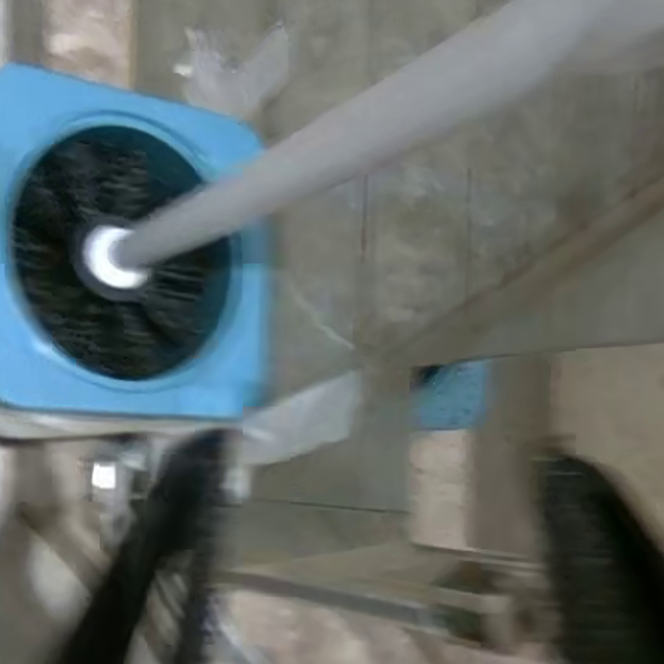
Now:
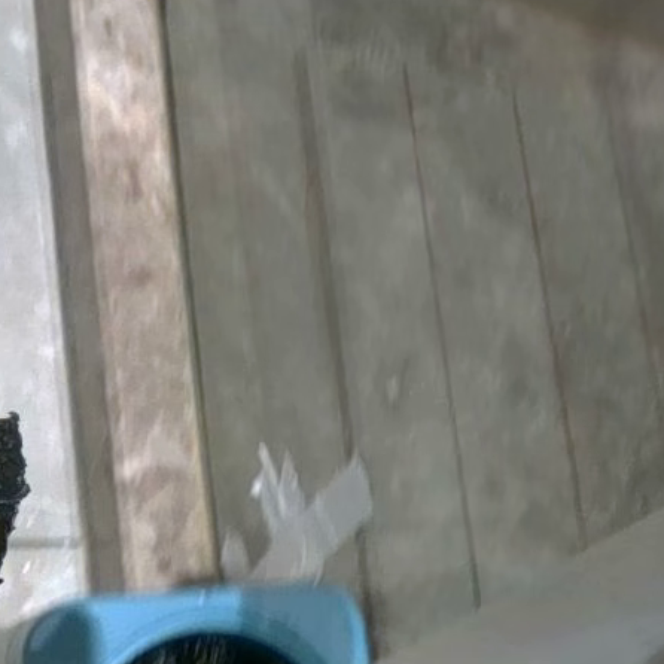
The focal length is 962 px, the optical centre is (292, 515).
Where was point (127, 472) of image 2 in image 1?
[58, 45]
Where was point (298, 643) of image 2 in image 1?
[209, 166]
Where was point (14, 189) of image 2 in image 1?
out of view
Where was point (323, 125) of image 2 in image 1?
out of view
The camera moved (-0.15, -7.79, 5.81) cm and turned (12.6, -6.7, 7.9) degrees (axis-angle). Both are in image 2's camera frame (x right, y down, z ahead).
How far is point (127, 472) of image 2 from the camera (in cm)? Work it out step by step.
Same point in image 1: (58, 45)
Lens distortion: small
Corrected for the turn = (58, 45) rotated by (-12.6, 6.7, -7.9) degrees = (145, 317)
Disparity in y = 317 - 472 = -155 px
Pixels from centre = 317 - 515 = -198 px
Depth = (focal length * move down - pixels from centre * move ahead) / disparity = (962 * (-7.79) - (-198) * 5.81) / (-155) = (-7493.98 - (-1150.38)) / (-155) = -6343.6 / (-155) = 40.9 cm
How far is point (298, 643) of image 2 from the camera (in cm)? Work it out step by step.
Same point in image 1: (209, 166)
Lens distortion: small
Corrected for the turn = (209, 166) rotated by (-12.6, 6.7, -7.9) degrees = (293, 398)
Disparity in y = 398 - 643 = -245 px
Pixels from centre = 398 - 515 = -117 px
Depth = (focal length * move down - pixels from centre * move ahead) / disparity = (962 * (-7.79) - (-117) * 5.81) / (-245) = (-7493.98 - (-679.77)) / (-245) = -6814.21 / (-245) = 27.8 cm
